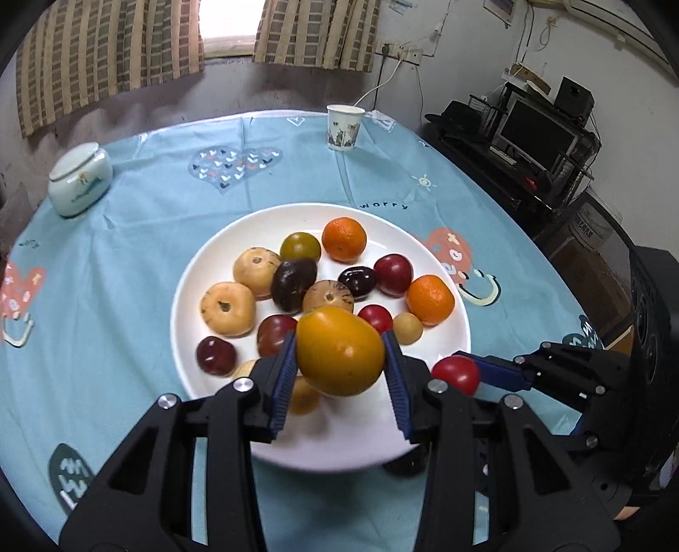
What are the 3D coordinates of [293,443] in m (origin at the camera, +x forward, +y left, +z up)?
(0.147, 0.031, -0.119)

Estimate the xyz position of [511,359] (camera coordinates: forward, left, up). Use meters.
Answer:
(0.229, -0.190, -0.099)

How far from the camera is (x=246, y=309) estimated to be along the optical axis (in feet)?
0.621

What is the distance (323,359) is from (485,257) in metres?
0.313

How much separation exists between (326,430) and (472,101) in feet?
5.171

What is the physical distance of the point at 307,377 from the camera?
0.348 feet

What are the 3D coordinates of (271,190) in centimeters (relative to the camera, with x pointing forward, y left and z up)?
(34.7, 9.5, 11.2)

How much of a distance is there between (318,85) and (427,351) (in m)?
1.102

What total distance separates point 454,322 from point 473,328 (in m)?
0.049

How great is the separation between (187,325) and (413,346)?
0.635ft

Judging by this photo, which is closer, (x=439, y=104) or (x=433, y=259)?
(x=433, y=259)

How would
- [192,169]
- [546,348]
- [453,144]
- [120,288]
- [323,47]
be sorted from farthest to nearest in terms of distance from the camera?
[453,144] > [323,47] > [192,169] > [120,288] > [546,348]

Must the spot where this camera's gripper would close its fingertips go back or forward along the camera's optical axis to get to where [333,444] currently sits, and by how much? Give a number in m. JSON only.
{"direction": "forward", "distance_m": 0.023}

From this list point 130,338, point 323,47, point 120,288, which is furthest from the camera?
point 323,47

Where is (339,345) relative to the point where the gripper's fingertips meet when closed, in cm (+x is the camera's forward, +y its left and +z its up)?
(-3.2, 0.0, 0.5)

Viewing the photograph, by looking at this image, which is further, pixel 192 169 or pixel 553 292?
pixel 192 169

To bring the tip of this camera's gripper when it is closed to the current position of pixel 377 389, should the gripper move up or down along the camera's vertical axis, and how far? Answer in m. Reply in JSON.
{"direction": "down", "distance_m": 0.061}

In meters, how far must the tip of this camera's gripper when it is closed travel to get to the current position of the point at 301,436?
0.091

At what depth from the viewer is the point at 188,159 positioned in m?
0.374

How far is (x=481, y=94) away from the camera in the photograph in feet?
3.485

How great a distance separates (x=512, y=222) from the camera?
407 mm

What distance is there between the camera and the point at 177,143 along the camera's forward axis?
40.3 centimetres

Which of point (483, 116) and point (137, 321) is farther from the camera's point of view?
point (483, 116)

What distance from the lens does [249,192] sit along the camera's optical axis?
337 mm

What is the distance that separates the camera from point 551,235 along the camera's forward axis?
656mm

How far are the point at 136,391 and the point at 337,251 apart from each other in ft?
0.754

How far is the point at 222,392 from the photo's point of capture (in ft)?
0.233
